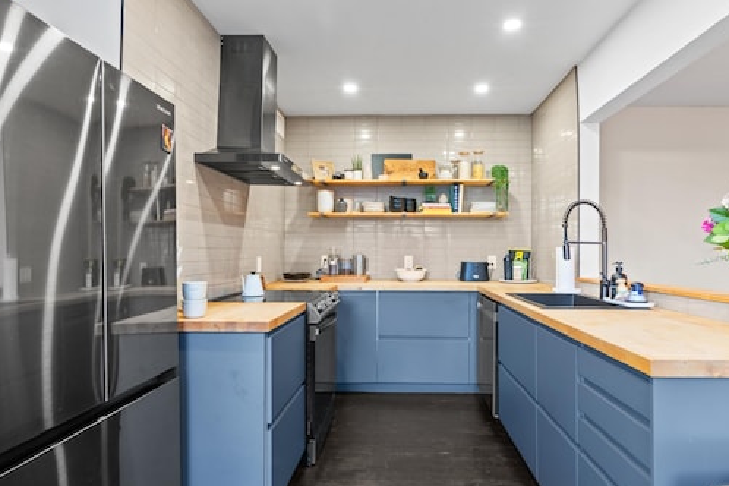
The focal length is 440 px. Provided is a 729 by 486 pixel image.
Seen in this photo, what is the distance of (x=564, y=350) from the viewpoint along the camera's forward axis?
5.58 feet

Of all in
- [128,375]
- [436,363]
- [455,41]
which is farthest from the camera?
[436,363]

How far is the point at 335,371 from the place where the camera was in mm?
3394

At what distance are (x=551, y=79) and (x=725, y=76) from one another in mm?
1327

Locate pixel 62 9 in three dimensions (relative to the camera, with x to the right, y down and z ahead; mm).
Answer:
(-1115, -862, 1704)

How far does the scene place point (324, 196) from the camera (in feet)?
13.6

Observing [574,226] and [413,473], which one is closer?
[413,473]

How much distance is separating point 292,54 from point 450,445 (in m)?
2.77

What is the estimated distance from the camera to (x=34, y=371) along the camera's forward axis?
3.26 feet

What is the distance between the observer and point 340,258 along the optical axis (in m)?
4.32

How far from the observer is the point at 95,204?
1215 millimetres

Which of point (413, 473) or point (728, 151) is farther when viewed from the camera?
point (728, 151)

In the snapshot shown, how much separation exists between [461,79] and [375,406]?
2636 millimetres

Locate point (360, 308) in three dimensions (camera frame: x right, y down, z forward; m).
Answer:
(-0.02, 0.55, 3.67)

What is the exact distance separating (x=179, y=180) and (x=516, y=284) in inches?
110

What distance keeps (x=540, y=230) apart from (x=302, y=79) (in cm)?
243

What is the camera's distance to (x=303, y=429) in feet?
7.83

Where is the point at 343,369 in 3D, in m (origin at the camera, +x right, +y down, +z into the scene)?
(-0.17, 1.07, 3.69)

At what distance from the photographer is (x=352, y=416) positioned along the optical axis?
3.21 metres

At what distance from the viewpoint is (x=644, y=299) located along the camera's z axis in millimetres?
2178

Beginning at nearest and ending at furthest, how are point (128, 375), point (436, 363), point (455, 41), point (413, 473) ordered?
point (128, 375)
point (413, 473)
point (455, 41)
point (436, 363)

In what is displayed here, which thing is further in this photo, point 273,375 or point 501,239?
point 501,239

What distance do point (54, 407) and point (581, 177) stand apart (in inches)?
126
